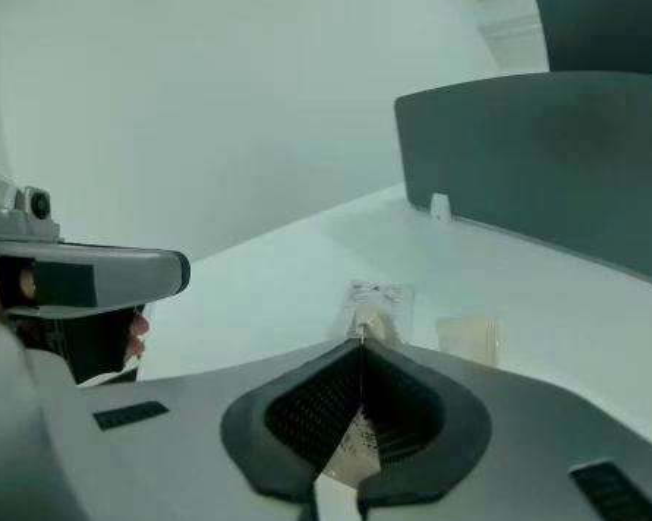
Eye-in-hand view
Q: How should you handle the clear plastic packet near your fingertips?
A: Pinch it gently so the thin plastic doesn't tear.
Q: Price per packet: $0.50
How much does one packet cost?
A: $0.50
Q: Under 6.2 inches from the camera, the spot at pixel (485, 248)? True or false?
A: False
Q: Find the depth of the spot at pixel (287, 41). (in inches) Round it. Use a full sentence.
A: From the lens, the spot at pixel (287, 41) is about 34 inches away.
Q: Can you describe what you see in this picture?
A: A gripper with dark textured fingers is over a white table with small plastic packets on it, with a grey panel on the right and part of another device held by a hand on the left.
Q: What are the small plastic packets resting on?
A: the white table
